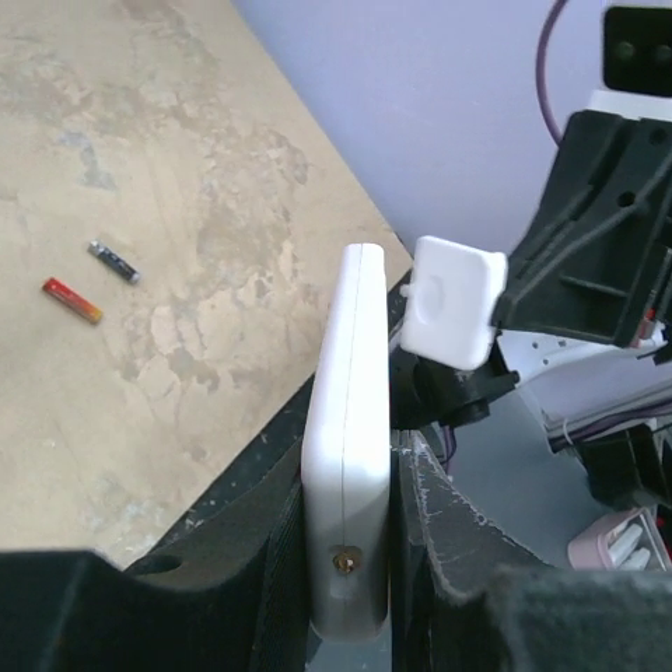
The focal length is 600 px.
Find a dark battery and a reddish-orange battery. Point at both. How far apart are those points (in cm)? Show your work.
Dark battery: at (100, 251), depth ≈ 46.2 cm
Reddish-orange battery: at (53, 287), depth ≈ 42.1 cm
Offset in the image plane ≈ 3.4 cm
Depth offset = 46.2 − 42.1 = 4.1 cm
Total distance = √(offset in the image plane² + depth offset²) = √(3.4² + 4.1²) = 5.3 cm
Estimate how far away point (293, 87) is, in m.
0.82
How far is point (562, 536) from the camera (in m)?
0.81
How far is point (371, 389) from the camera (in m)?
0.13
